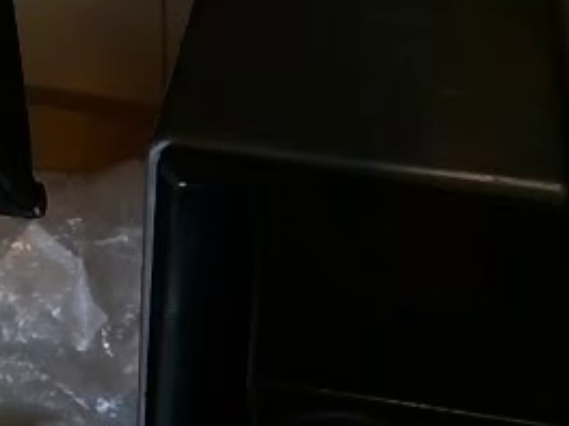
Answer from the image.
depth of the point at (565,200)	100 mm
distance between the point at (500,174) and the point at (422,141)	11 mm
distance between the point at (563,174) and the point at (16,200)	63 mm
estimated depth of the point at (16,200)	99 mm
